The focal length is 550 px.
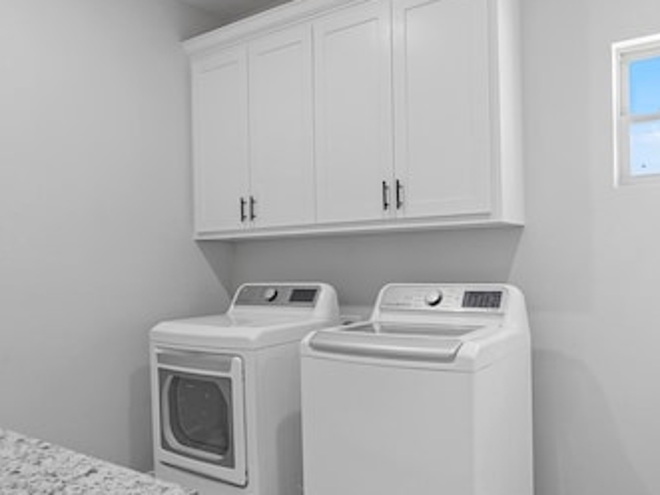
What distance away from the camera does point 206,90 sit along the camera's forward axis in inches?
115

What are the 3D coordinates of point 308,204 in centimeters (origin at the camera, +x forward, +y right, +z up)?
(254, -11, 20)

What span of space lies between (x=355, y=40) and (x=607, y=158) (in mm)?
1132

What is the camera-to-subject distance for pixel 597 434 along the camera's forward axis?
2.16 m

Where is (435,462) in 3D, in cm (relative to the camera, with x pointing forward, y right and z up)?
(169, 33, -67)

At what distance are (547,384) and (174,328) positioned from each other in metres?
1.61

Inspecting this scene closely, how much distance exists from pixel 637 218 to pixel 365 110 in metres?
1.15

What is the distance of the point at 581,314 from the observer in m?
2.20

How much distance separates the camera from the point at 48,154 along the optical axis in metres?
2.38

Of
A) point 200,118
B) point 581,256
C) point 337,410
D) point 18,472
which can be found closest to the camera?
point 18,472

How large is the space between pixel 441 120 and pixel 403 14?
0.47 metres

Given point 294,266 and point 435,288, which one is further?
point 294,266

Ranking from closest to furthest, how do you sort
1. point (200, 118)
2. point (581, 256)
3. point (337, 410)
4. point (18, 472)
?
point (18, 472) < point (337, 410) < point (581, 256) < point (200, 118)

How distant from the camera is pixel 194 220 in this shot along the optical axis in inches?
119

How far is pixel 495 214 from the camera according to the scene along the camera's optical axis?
2082 mm

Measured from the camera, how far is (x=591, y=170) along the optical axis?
2.19 metres

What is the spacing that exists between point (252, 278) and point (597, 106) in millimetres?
1942

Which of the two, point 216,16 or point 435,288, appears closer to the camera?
point 435,288

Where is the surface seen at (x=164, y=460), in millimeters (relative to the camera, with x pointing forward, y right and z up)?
(2429, -751, -963)

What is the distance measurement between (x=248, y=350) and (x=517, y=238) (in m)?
1.22

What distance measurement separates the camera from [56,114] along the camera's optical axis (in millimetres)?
2417

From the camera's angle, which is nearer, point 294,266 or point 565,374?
point 565,374

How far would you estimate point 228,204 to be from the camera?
9.33ft
